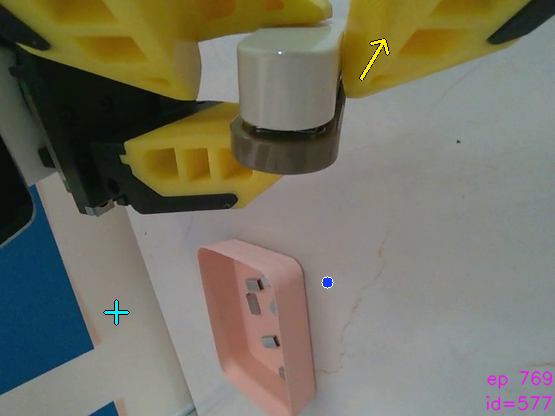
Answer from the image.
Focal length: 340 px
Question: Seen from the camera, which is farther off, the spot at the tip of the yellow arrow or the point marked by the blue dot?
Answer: the point marked by the blue dot

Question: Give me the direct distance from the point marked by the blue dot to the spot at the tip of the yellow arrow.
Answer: approx. 26.1 cm

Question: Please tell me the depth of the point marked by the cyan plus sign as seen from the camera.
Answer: approx. 68.2 cm

